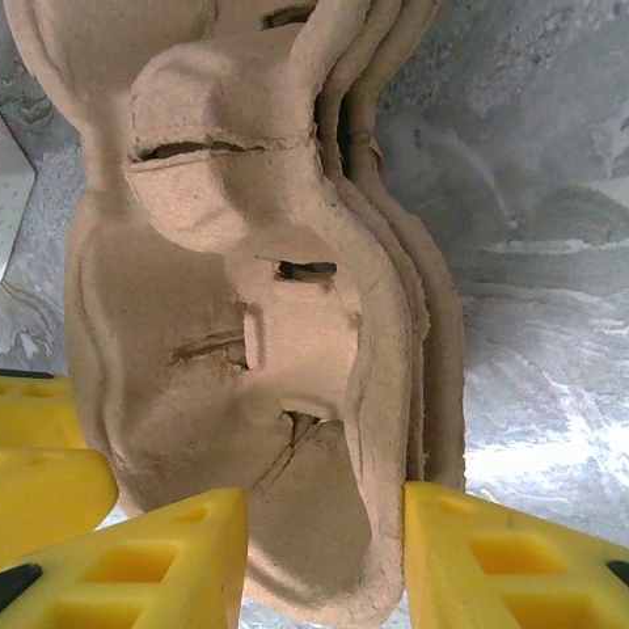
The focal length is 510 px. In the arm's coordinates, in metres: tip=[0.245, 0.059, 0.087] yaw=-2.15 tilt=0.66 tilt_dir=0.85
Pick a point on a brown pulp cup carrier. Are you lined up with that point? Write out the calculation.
Brown pulp cup carrier: at (265, 315)
Going straight down, the gripper lands at: (477, 361)
Offset right in the image ≈ -0.053 m
Offset up in the image ≈ 0.013 m
Image right, in the arm's axes = (cos(yaw), sin(yaw)) = (cos(-2.15), sin(-2.15)) = (-0.547, -0.837)
Image up, in the arm's axes = (-sin(yaw), cos(yaw)) = (0.837, -0.547)
Move = offset right * image right + offset up * image up = -0.053 * (-0.547, -0.837) + 0.013 * (0.837, -0.547) = (0.040, 0.037) m
Goal = tip + move = (0.245, 0.059) + (0.040, 0.037) = (0.285, 0.096) m
Length of the move = sqrt(0.040^2 + 0.037^2) = 0.054 m
Lined up (within 0.02 m)? 0.054 >= 0.02, so no
